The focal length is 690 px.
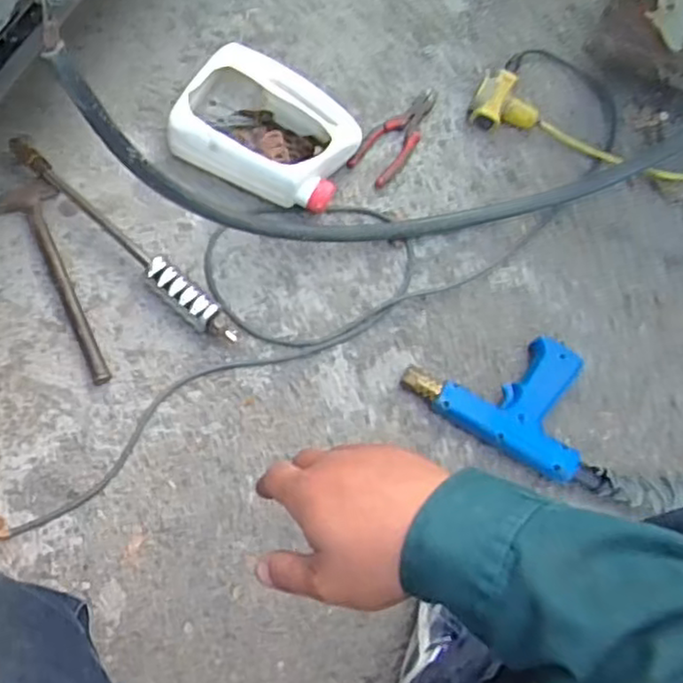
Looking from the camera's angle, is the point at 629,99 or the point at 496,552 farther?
the point at 629,99

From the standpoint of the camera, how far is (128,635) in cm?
74.4

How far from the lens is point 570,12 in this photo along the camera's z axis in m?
1.094

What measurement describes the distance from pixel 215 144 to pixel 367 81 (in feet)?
0.942

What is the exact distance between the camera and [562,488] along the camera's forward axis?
87.4 cm

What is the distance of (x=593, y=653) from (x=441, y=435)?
0.543m

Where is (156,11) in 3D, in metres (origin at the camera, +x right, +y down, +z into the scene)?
(-0.281, -0.503, 0.987)

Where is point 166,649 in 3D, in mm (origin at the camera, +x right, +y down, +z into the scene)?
(-190, 326, 748)

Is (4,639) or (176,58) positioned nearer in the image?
(4,639)

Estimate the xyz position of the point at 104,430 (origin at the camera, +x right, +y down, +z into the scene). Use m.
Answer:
(-0.283, 0.106, 0.800)

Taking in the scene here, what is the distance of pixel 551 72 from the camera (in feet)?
3.472

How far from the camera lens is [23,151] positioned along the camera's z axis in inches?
32.90

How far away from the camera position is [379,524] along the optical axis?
0.382 m

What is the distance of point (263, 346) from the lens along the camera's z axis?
860 mm

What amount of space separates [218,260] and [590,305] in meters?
0.491

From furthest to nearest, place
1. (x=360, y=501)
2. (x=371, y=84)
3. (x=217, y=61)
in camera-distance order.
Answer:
(x=371, y=84), (x=217, y=61), (x=360, y=501)

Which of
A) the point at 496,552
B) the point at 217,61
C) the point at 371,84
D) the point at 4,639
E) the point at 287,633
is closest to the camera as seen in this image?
the point at 496,552

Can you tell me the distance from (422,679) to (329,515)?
13.90 inches

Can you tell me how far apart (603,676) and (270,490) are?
0.203 m

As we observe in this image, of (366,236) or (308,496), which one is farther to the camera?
(366,236)

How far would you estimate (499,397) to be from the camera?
881 mm

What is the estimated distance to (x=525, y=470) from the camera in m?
0.866

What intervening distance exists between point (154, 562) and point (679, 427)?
650mm
